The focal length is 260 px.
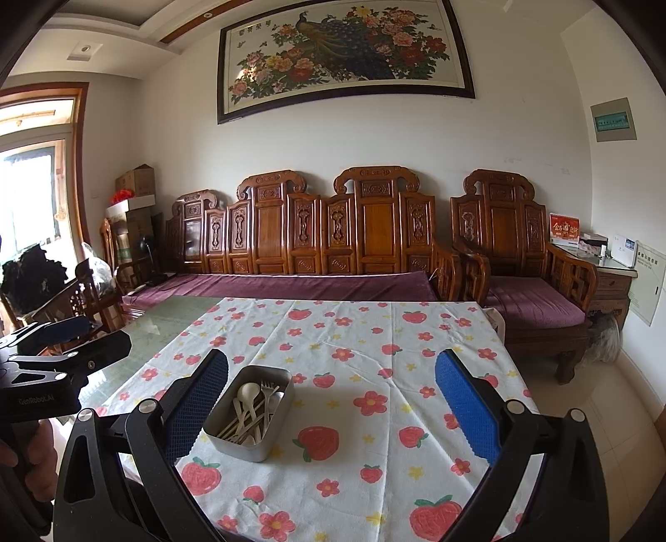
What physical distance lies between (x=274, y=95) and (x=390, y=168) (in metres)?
0.946

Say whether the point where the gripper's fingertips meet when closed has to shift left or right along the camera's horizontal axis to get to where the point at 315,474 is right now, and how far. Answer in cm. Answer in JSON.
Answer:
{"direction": "left", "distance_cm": 2.7}

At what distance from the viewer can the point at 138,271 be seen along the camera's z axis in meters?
1.590

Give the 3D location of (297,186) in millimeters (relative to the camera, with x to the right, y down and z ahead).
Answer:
(-216, -606, 1558)

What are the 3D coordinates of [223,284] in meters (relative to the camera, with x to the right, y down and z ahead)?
(-0.679, 0.020, 1.519)

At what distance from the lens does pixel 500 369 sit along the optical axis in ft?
1.635

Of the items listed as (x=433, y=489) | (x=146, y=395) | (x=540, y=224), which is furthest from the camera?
(x=540, y=224)

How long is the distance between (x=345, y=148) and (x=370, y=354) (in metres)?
1.311

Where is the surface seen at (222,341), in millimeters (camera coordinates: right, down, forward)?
(-337, 184, 724)

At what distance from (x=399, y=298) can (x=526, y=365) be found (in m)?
0.727

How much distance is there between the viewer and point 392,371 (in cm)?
56.2

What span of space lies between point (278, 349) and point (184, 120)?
2098 millimetres

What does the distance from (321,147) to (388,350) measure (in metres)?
1.350

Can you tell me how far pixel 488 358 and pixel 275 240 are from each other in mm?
1420

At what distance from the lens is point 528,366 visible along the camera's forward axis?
2.935ft

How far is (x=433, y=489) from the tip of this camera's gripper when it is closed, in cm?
35.1

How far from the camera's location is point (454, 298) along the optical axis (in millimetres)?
930

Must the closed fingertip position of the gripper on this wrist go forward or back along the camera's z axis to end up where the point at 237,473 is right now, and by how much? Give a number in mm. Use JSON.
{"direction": "forward", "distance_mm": 191}

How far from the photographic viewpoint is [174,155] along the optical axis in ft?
5.601

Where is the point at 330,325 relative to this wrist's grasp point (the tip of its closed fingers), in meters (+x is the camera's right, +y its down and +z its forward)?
(-0.005, 0.099, 0.655)

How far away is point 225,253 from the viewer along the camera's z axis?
1748mm

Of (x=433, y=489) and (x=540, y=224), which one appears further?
(x=540, y=224)

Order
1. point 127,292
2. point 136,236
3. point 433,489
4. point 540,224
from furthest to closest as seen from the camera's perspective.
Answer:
point 136,236
point 127,292
point 540,224
point 433,489

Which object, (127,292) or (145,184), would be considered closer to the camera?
(127,292)

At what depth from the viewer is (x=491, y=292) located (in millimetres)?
1075

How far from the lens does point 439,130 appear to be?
4.199 ft

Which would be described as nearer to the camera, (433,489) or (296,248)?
(433,489)
